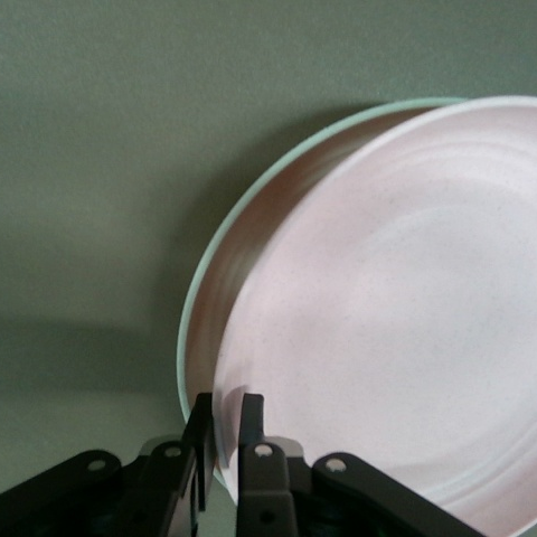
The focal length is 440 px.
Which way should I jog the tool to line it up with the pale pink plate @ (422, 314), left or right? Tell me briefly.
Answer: Hmm, right.
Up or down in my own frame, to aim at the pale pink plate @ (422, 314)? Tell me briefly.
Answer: Up.
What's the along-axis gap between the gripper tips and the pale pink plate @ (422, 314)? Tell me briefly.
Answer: About 2.5 centimeters along the axis.
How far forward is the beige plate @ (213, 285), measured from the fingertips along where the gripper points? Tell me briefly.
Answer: 1.2 centimeters in the pointing direction.
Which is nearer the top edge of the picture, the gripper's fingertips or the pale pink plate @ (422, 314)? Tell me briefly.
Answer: The pale pink plate @ (422, 314) is nearer the top of the picture than the gripper's fingertips.
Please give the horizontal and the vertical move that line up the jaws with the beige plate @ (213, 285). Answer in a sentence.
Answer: Jog 0.7 centimeters left and 5.7 centimeters up.
